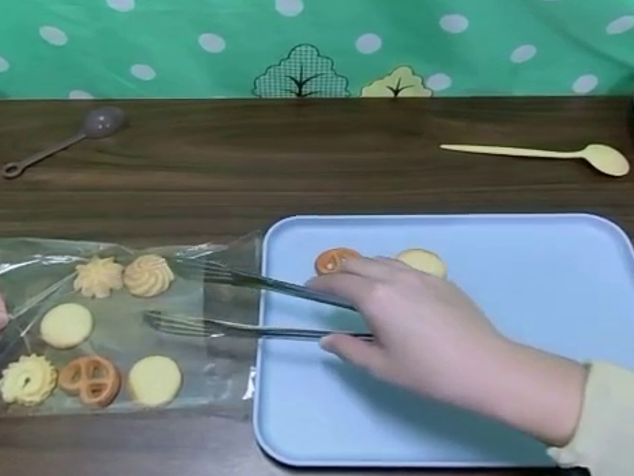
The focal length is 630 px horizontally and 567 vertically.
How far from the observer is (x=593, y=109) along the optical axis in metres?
0.666

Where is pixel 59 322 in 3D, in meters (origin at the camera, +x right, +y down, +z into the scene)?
(-0.207, 0.074, 0.515)

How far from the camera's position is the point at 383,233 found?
551mm

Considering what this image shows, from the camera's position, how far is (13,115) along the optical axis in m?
0.670

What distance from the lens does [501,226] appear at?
558 mm

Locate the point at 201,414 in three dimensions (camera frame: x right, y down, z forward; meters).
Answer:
(-0.083, 0.138, 0.472)

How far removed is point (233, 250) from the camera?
1.750 feet

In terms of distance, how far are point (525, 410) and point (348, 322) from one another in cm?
17.1

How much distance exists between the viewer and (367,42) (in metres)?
0.610

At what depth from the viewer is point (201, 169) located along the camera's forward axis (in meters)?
0.610

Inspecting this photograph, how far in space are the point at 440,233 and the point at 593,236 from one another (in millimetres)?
124

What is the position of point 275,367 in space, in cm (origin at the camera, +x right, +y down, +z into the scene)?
(-3.1, 10.4, 48.4)

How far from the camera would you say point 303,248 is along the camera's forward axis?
0.541m

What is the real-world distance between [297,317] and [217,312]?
2.50 inches

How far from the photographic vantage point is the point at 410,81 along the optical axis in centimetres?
65.9
